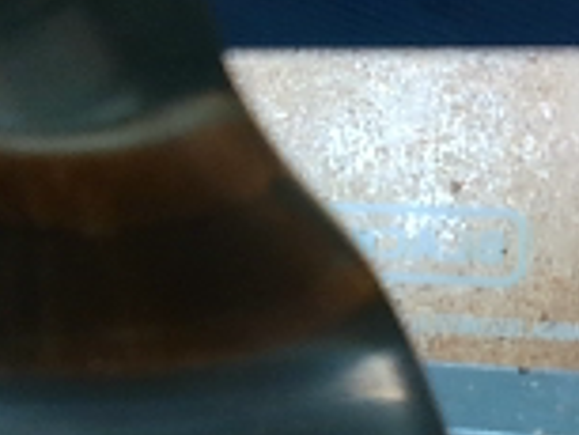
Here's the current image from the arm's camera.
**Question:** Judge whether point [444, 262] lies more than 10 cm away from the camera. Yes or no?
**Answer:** Yes.

